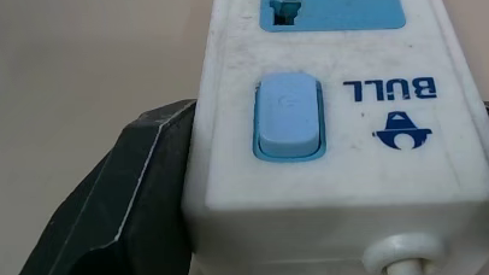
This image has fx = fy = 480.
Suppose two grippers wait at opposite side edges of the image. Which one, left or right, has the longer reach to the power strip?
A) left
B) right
A)
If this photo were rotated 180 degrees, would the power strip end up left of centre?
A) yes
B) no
A)
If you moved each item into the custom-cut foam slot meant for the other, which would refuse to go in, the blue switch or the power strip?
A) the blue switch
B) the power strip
B)
